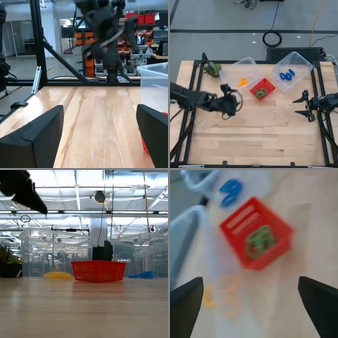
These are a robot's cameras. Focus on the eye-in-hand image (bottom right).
Along the approach axis only, how far from the fingertips to the green keychains @ (260, 243)? Roughly is fine.
~23cm
Is the green keychains @ (260, 243) leftward or rightward of the gripper?
right
